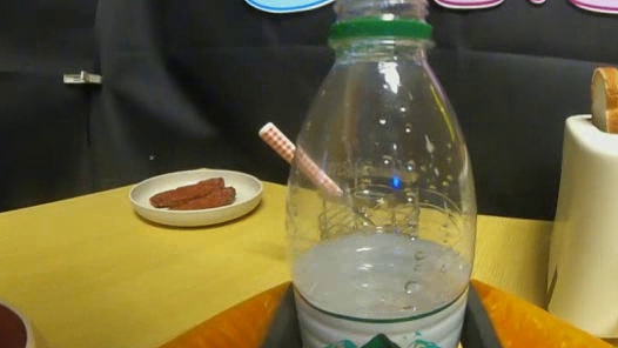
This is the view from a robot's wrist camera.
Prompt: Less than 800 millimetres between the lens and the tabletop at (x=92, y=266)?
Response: Yes.

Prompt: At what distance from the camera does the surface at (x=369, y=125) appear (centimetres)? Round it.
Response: Maybe 10 centimetres.

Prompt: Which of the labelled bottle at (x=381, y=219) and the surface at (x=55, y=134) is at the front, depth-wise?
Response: The labelled bottle at (x=381, y=219), it seems.

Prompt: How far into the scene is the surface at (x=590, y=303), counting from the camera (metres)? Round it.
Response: Estimated at 0.17 metres.

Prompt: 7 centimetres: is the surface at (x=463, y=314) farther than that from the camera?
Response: Yes.

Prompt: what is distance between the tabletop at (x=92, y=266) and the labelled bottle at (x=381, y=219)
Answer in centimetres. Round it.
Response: Just about 38 centimetres.

